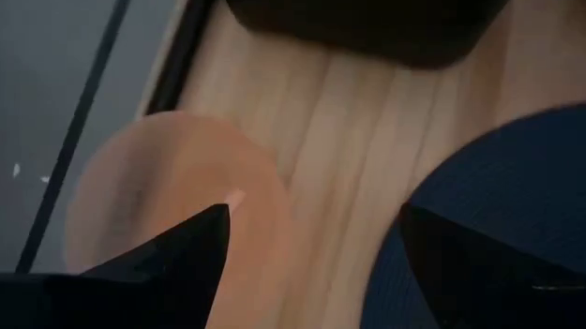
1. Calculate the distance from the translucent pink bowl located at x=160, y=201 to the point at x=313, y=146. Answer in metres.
Around 0.147 m, point to point.
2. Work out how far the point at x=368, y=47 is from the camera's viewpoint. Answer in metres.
That's 0.247 m.
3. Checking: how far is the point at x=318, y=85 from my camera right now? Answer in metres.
Estimated at 0.260 m.
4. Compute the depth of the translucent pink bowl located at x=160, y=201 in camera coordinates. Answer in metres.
0.275 m.
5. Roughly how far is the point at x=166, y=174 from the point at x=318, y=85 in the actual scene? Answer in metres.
It comes to 0.159 m.
